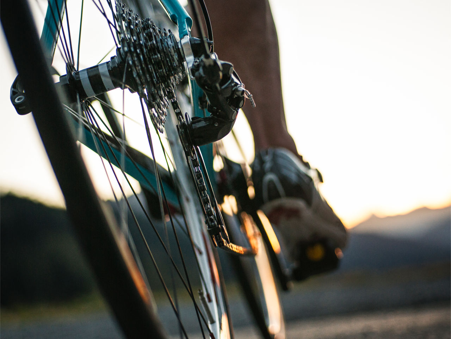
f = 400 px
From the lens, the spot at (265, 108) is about 53 cm away.
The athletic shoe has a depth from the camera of 49 cm.
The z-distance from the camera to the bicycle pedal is 53 cm.
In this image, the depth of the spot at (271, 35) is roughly 53 cm.
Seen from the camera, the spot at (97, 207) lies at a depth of 24 cm.
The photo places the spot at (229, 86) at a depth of 31 cm.
